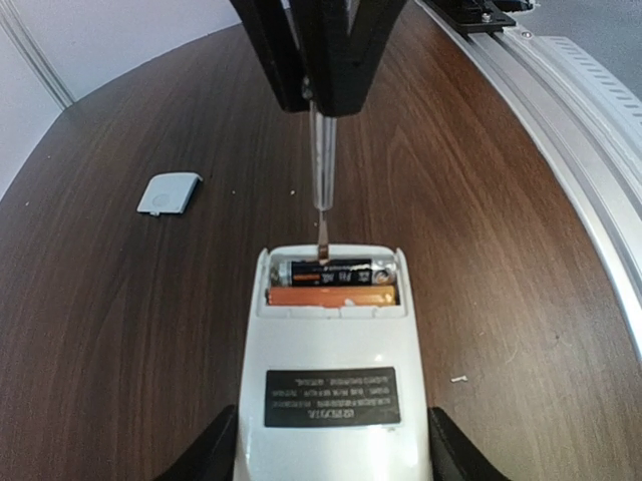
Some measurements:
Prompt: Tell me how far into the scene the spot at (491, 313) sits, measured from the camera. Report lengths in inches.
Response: 5.2 inches

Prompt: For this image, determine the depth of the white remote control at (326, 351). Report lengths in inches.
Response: 3.7 inches

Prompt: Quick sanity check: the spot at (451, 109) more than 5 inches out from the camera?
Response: yes

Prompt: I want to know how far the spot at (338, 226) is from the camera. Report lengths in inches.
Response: 6.9 inches

